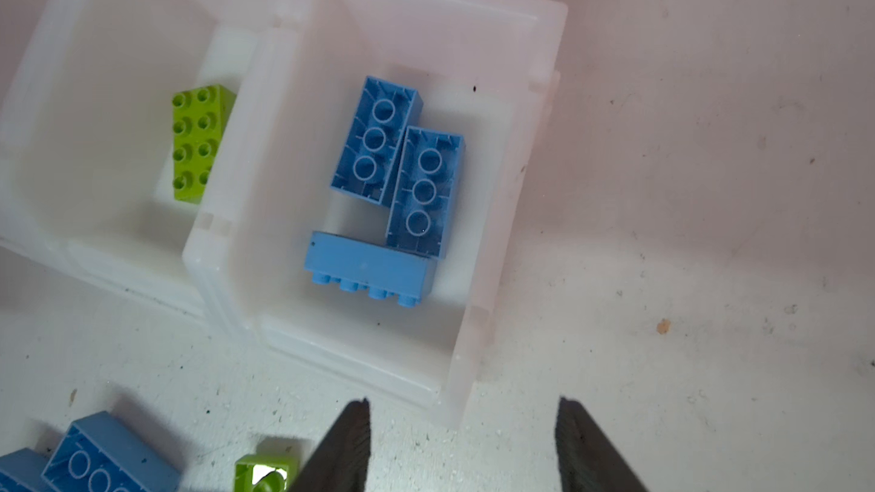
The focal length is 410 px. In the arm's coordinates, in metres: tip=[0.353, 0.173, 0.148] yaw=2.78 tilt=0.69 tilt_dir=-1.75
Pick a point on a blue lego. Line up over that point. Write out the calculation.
Blue lego: pixel (106, 472)
Going straight down, the gripper lands at: (476, 370)
Error right in the image ~ -0.208 m
Error up in the image ~ -0.064 m
Image right, in the arm's axes = (cos(yaw), sin(yaw)) = (cos(2.78), sin(2.78)) = (-0.935, 0.354)
Image up, in the arm's axes = (-sin(yaw), cos(yaw)) = (-0.354, -0.935)
Move = error right * image right + error up * image up = -0.208 * (-0.935, 0.354) + (-0.064) * (-0.354, -0.935) = (0.217, -0.014) m
Goal = tip + move = (0.353, 0.173) + (0.217, -0.014) = (0.570, 0.159) m
Length of the move = sqrt(0.217**2 + (-0.014)**2) = 0.217 m
Lined up before the move (within 0.02 m)? 0.217 >= 0.02, so no
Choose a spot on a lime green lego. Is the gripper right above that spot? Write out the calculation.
Lime green lego: pixel (203, 107)
Going straight down, the gripper lands at: (476, 370)
Error right in the image ~ -0.169 m
Error up in the image ~ 0.130 m
Image right, in the arm's axes = (cos(yaw), sin(yaw)) = (cos(2.78), sin(2.78)) = (-0.935, 0.354)
Image up, in the arm's axes = (-sin(yaw), cos(yaw)) = (-0.354, -0.935)
Move = error right * image right + error up * image up = -0.169 * (-0.935, 0.354) + 0.130 * (-0.354, -0.935) = (0.112, -0.181) m
Goal = tip + move = (0.353, 0.173) + (0.112, -0.181) = (0.465, -0.008) m
Length of the move = sqrt(0.112**2 + (-0.181)**2) = 0.213 m
Lined up (within 0.02 m)? 0.213 >= 0.02, so no
